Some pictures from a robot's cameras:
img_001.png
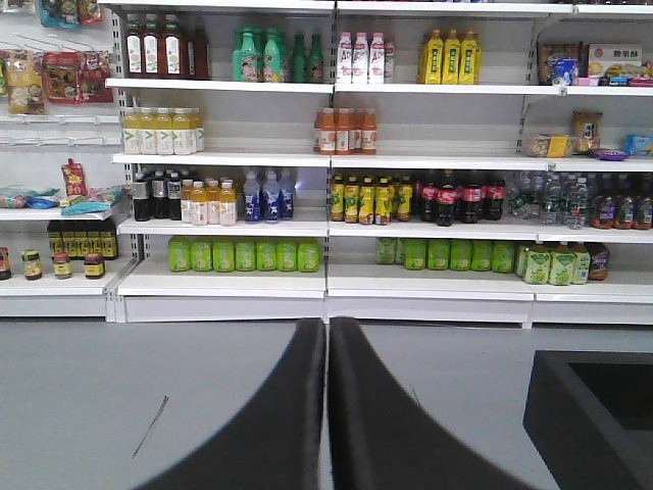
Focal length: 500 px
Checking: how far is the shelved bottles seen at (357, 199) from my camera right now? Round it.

2.2 m.

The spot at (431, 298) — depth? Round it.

2.2 m.

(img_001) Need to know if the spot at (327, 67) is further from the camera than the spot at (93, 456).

Yes.

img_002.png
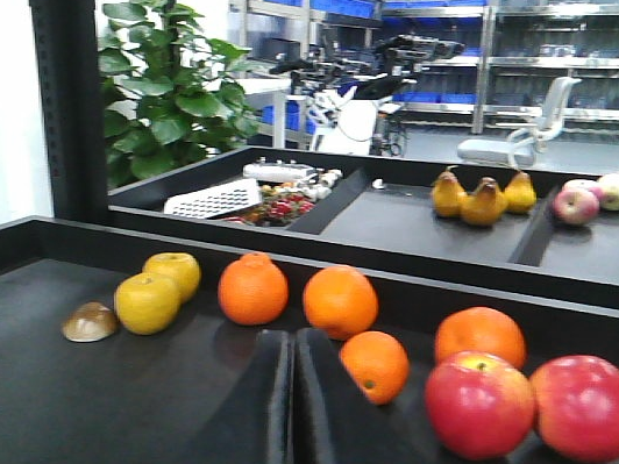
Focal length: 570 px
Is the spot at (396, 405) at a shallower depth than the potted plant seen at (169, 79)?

Yes.

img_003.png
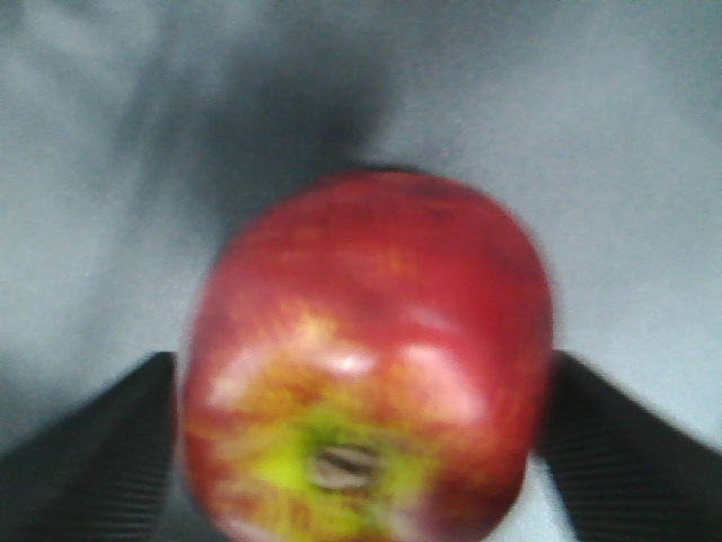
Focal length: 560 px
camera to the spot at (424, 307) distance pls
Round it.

0.1 m.

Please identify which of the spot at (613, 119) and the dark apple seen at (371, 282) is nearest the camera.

The dark apple seen at (371, 282).

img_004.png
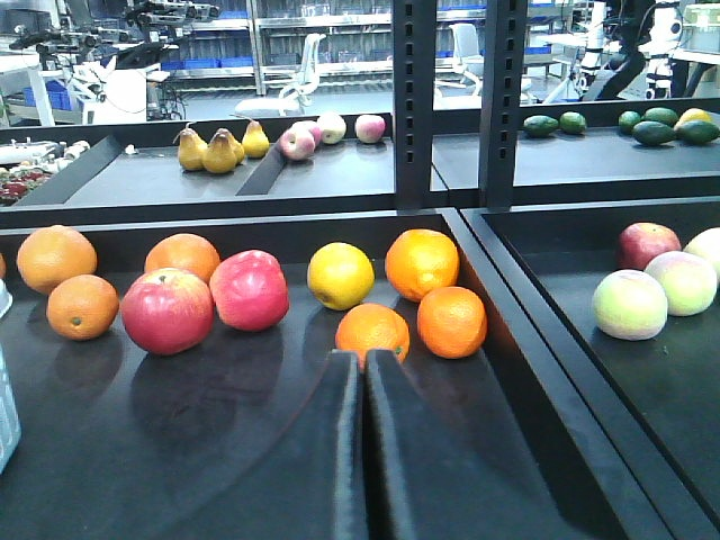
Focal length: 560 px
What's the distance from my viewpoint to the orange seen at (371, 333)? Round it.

0.5 m.

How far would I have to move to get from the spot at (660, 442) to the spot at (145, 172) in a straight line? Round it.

1.2 m.

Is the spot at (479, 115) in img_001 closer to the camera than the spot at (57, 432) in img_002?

No.

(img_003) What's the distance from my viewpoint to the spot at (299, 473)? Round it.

0.1 m.

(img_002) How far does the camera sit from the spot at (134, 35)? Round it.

2.3 m.

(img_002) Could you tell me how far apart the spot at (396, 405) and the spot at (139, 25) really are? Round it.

2.2 m.

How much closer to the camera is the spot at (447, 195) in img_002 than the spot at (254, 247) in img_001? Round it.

1.1 m.

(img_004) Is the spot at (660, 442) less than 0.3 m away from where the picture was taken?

No.

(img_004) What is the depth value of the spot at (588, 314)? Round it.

0.7 m.

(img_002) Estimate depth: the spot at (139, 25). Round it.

2.4 m.

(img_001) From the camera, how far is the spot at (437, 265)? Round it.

2.4 m.

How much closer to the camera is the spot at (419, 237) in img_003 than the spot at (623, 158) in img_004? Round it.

1.2 m.

